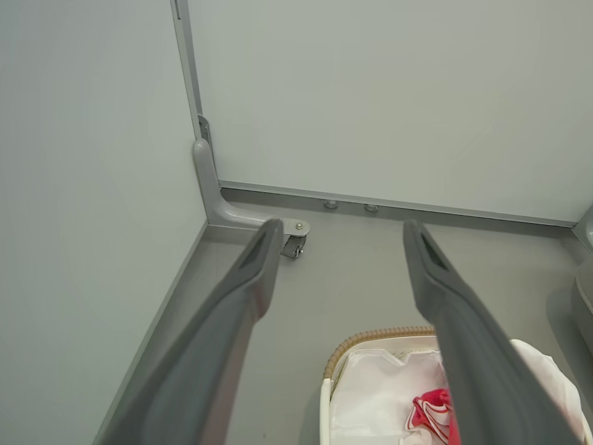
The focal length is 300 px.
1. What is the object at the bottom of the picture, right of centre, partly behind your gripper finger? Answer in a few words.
A basket with a white lining.
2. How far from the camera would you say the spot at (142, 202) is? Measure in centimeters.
The depth is 40.9 cm.
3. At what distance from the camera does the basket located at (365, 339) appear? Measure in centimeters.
Close to 39.2 cm.
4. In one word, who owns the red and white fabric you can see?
Unknown
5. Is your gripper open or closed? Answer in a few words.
It is open.
